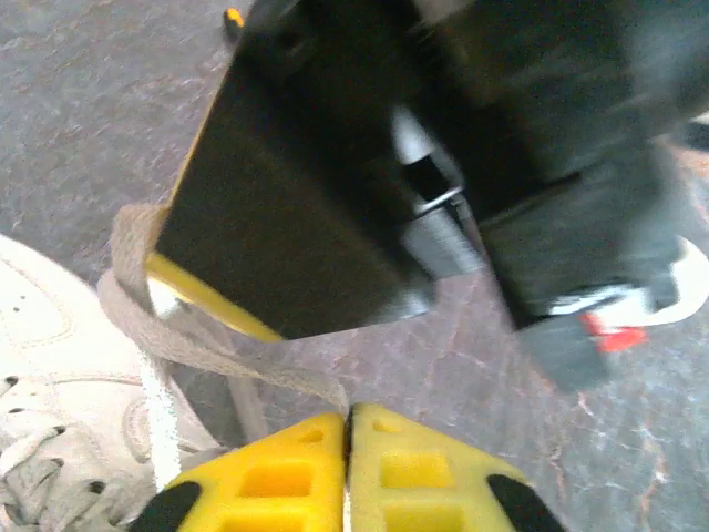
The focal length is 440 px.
<question>Tell me the distance between the camera and the shoe seen at [74, 442]. In centimetres, please. No need to be exact. Don't use digits.</question>
<answer>twelve centimetres</answer>
<question>Is the shoe seen at [74, 442] rightward of where the gripper currently is?</question>
<answer>no</answer>
